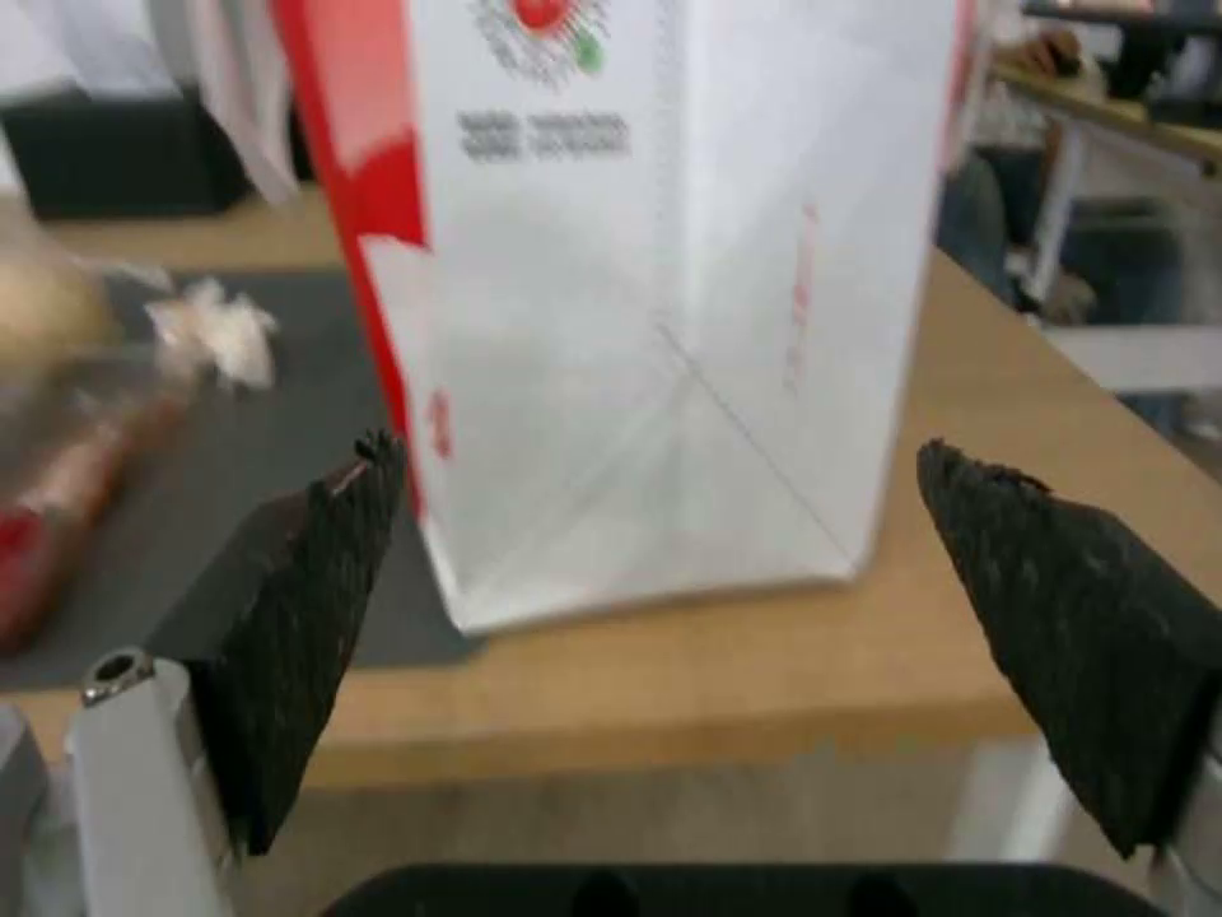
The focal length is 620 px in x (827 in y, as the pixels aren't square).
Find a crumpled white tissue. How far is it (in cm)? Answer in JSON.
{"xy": [217, 334], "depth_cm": 44.1}
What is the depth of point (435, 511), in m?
0.281
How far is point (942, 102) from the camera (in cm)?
23.6
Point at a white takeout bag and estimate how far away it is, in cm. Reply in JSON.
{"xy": [663, 293], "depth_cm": 24.0}
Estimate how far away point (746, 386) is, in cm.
25.6
